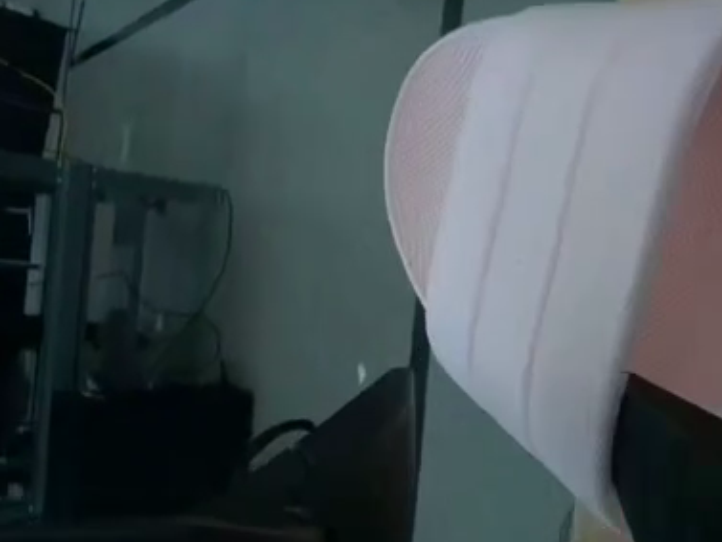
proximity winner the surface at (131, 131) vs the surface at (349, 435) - The surface at (349, 435)
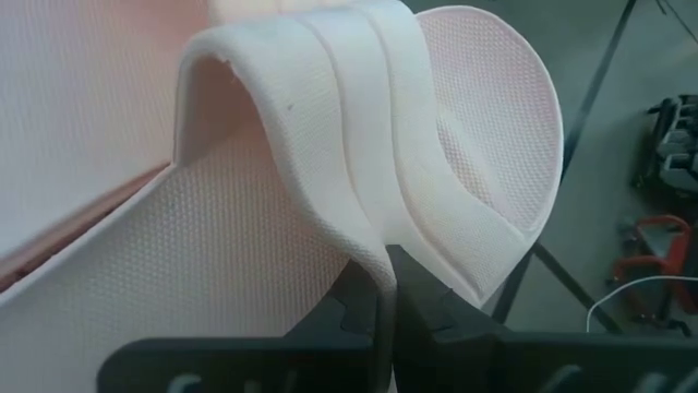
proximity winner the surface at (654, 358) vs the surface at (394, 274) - The surface at (654, 358)
